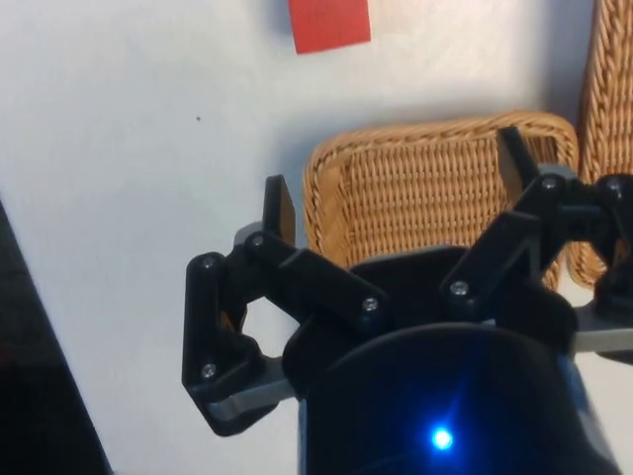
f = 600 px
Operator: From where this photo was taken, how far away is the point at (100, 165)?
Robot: Depth: 476 mm.
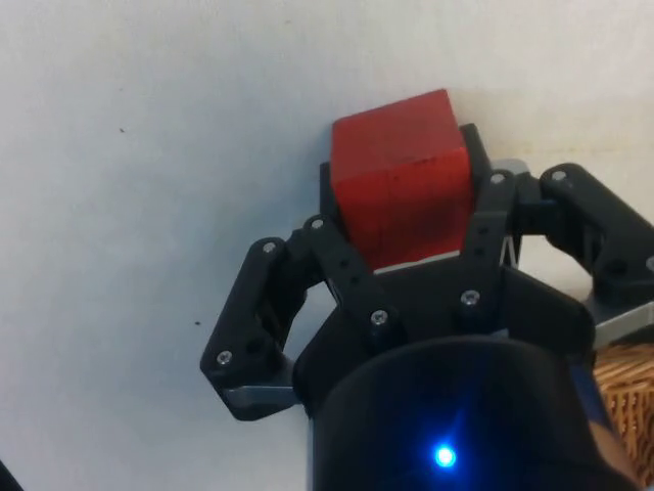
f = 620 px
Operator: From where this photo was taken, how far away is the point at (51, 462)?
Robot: Depth: 418 mm.
